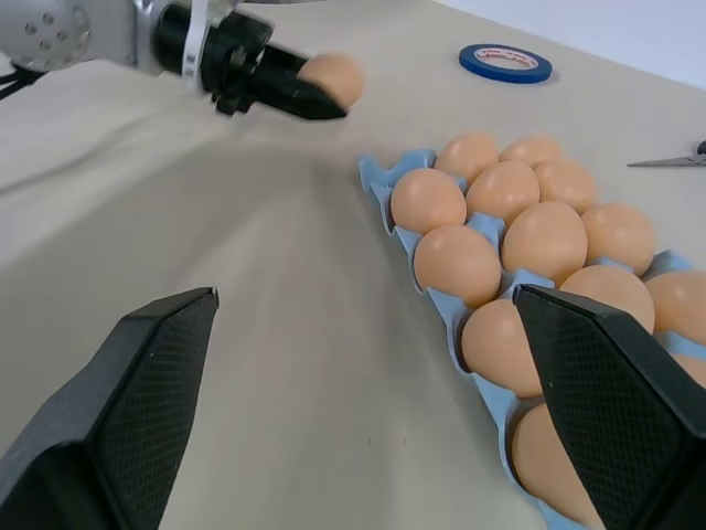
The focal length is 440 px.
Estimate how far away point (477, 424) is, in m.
0.193
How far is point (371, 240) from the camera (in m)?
0.285
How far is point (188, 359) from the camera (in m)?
0.083
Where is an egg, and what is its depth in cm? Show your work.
Location: (457, 262)
Edges: (417, 247), (499, 279)
Size in pixels = sqrt((499 - 417)^2 + (279 - 247)^2) = 88 px
Physical size ≈ 4.2 cm
Distance from the camera = focal length * physical size / size in pixels = 440 * 4.2 / 88 = 21.0 cm
